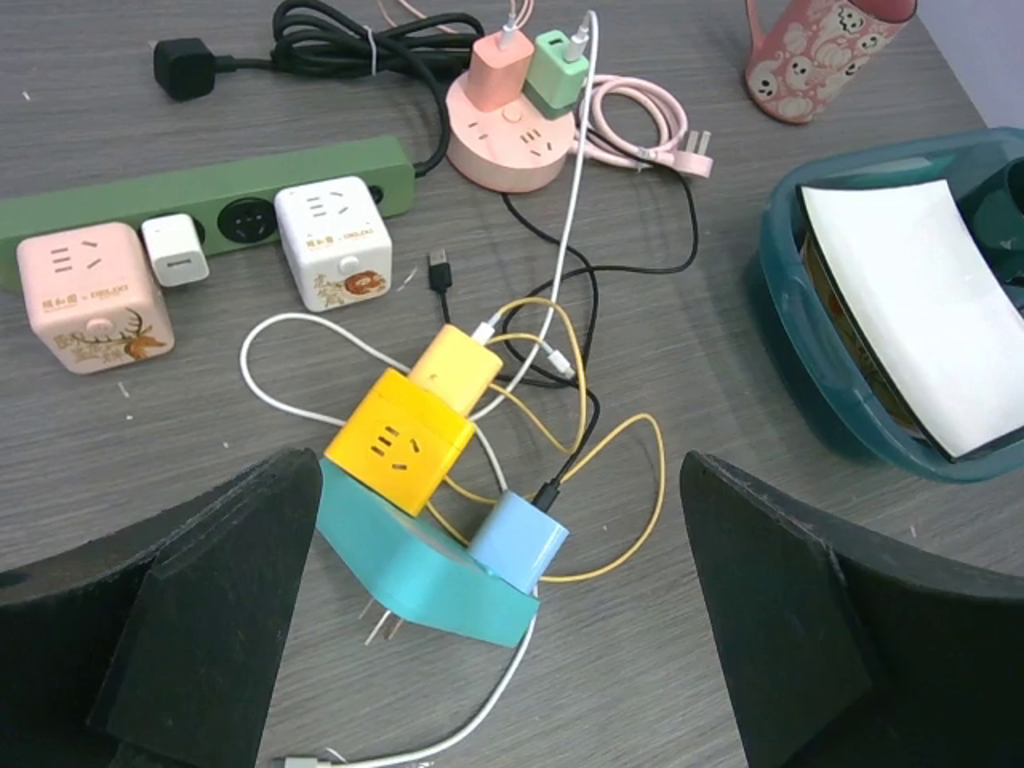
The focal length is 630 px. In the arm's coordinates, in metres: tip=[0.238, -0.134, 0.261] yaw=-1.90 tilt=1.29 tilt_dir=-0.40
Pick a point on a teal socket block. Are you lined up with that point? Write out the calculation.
Teal socket block: pixel (408, 564)
Where the gripper would land, going straight down: (428, 546)
Gap right in the image: about -0.007 m
Gap up in the image: about -0.007 m
Image right, in the arm's axes = (cos(yaw), sin(yaw)) = (cos(-1.90), sin(-1.90)) = (-0.323, -0.946)
Image up, in the arm's axes = (-sin(yaw), cos(yaw)) = (0.946, -0.323)
Move = gap right * image right + gap up * image up = -0.007 * (-0.323, -0.946) + (-0.007) * (0.946, -0.323) = (-0.004, 0.009) m
Goal = tip + move = (0.238, -0.134) + (-0.004, 0.009) = (0.234, -0.125) m
Length of the move = sqrt((-0.004)^2 + 0.009^2) = 0.010 m
Lined up (within 0.02 m)? 0.010 < 0.02, so yes
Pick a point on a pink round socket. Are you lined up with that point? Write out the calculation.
Pink round socket: pixel (504, 144)
Where the gripper would land, going straight down: (428, 546)
Gap right in the image: about 0.051 m
Gap up in the image: about 0.302 m
Image right, in the arm's axes = (cos(yaw), sin(yaw)) = (cos(-1.90), sin(-1.90)) = (-0.323, -0.946)
Image up, in the arm's axes = (-sin(yaw), cos(yaw)) = (0.946, -0.323)
Move = gap right * image right + gap up * image up = 0.051 * (-0.323, -0.946) + 0.302 * (0.946, -0.323) = (0.269, -0.146) m
Goal = tip + move = (0.238, -0.134) + (0.269, -0.146) = (0.507, -0.280) m
Length of the move = sqrt(0.269^2 + (-0.146)^2) = 0.306 m
Lined up (within 0.02 m)? 0.306 >= 0.02, so no
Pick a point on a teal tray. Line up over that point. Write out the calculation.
Teal tray: pixel (800, 320)
Where the gripper would land, going straight down: (428, 546)
Gap right in the image: about 0.246 m
Gap up in the image: about 0.162 m
Image right, in the arm's axes = (cos(yaw), sin(yaw)) = (cos(-1.90), sin(-1.90)) = (-0.323, -0.946)
Image up, in the arm's axes = (-sin(yaw), cos(yaw)) = (0.946, -0.323)
Move = gap right * image right + gap up * image up = 0.246 * (-0.323, -0.946) + 0.162 * (0.946, -0.323) = (0.074, -0.285) m
Goal = tip + move = (0.238, -0.134) + (0.074, -0.285) = (0.312, -0.419) m
Length of the move = sqrt(0.074^2 + (-0.285)^2) = 0.294 m
Already lined up (within 0.02 m)? 0.294 >= 0.02, so no
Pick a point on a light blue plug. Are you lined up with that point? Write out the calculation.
Light blue plug: pixel (516, 543)
Where the gripper would land, going straight down: (428, 546)
Gap right in the image: about 0.056 m
Gap up in the image: about 0.014 m
Image right, in the arm's axes = (cos(yaw), sin(yaw)) = (cos(-1.90), sin(-1.90)) = (-0.323, -0.946)
Image up, in the arm's axes = (-sin(yaw), cos(yaw)) = (0.946, -0.323)
Move = gap right * image right + gap up * image up = 0.056 * (-0.323, -0.946) + 0.014 * (0.946, -0.323) = (-0.005, -0.057) m
Goal = tip + move = (0.238, -0.134) + (-0.005, -0.057) = (0.233, -0.191) m
Length of the move = sqrt((-0.005)^2 + (-0.057)^2) = 0.057 m
Lined up (within 0.02 m)? 0.057 >= 0.02, so no
